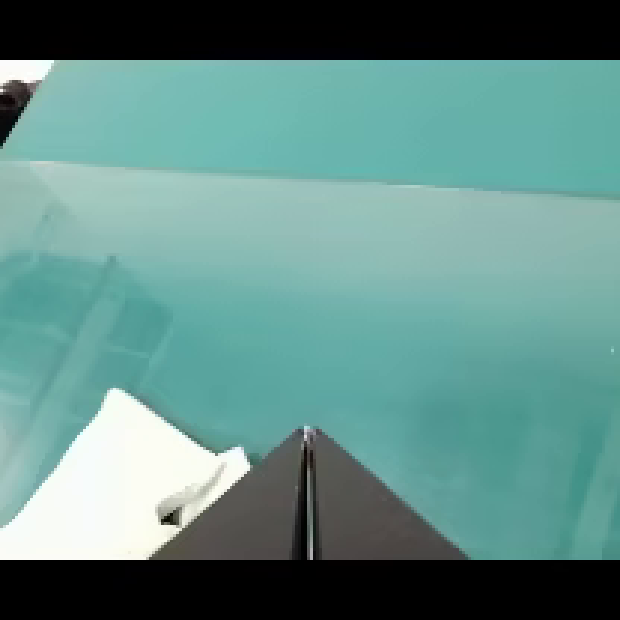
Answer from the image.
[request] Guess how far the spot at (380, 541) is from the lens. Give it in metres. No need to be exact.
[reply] 0.11 m
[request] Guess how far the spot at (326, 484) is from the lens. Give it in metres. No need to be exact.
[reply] 0.13 m
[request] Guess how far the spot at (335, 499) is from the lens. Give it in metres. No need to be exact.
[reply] 0.12 m
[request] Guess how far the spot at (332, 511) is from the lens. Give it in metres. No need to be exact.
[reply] 0.12 m
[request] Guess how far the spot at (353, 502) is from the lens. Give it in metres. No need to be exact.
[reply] 0.12 m
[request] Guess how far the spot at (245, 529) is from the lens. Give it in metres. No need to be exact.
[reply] 0.11 m
